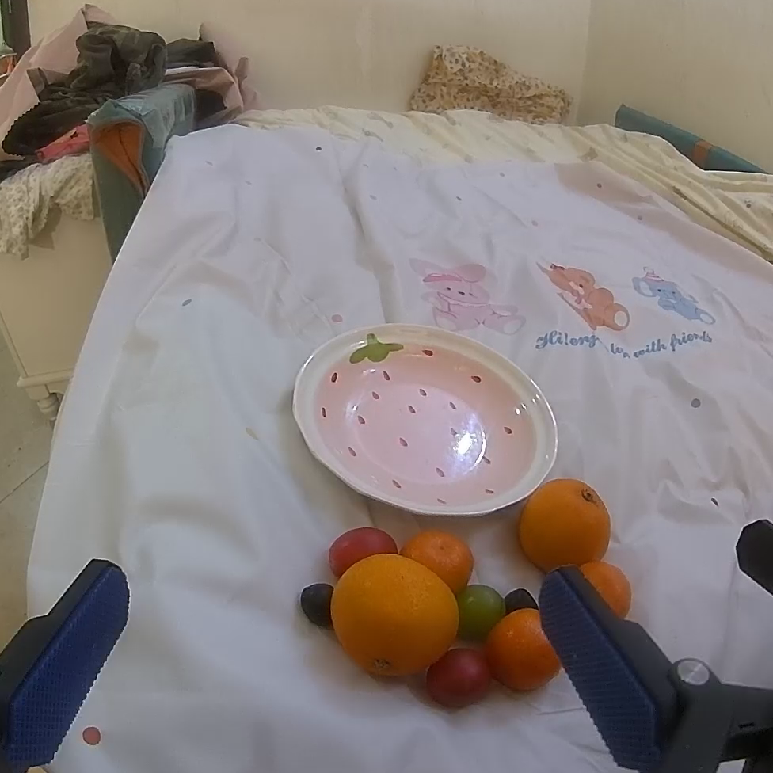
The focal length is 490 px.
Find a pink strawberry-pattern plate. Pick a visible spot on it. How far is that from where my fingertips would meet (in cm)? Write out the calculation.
Where the fingertips would meet: pixel (332, 555), depth ≈ 13.1 cm
Pink strawberry-pattern plate: pixel (424, 421), depth ≈ 37.7 cm
Forward = object depth - fingertip depth = 37.7 - 13.1 = 24.6 cm
Right of the fingertips ≈ 7.1 cm
Down from the fingertips ≈ -4.0 cm
Total distance = √(forward² + right² + down²) = √(24.6² + 7.1² + (-4.0)²) = 25.9 cm
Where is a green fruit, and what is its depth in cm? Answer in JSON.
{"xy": [481, 607], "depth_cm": 24.3}
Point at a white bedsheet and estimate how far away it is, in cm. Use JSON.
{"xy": [252, 764], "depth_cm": 17.9}
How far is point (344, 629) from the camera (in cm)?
21.5
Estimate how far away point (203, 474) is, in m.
0.29
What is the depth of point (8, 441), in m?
0.98
